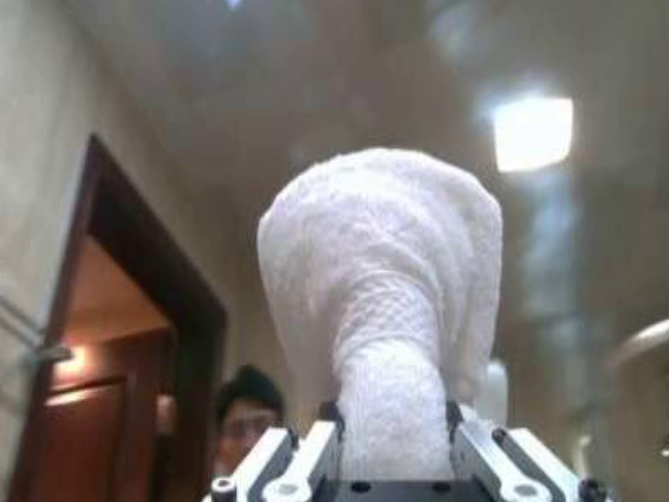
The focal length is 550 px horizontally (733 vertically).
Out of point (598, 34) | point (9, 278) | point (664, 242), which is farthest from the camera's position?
point (664, 242)

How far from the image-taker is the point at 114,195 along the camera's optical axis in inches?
60.82

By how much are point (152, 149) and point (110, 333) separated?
1.987 ft

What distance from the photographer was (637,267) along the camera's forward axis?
222.7 cm

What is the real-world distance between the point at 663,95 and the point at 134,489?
1.892 m

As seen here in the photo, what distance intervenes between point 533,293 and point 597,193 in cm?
50.8

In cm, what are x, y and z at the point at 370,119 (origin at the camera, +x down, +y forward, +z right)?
(-31.1, 171.6, 11.6)

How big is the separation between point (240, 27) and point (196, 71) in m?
0.184

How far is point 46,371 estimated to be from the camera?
1.235 metres

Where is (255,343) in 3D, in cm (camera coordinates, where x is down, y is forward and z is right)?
(25.2, 202.1, -28.3)

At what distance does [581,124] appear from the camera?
1.723 m

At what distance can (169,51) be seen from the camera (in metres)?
1.566

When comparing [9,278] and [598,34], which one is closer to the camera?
[9,278]

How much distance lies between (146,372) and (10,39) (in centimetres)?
95.7

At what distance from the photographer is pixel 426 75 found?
160.2cm

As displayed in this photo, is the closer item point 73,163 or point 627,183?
point 73,163

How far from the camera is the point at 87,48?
1506mm

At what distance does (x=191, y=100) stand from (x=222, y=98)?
9.2 centimetres

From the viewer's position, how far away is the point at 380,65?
158.0cm

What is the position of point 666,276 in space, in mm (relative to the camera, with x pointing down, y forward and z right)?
(80, 2263, 1411)

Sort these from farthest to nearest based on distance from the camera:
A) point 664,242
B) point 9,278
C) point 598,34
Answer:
1. point 664,242
2. point 598,34
3. point 9,278

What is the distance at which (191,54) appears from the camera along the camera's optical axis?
1.570 m

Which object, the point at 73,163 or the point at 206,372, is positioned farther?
the point at 206,372
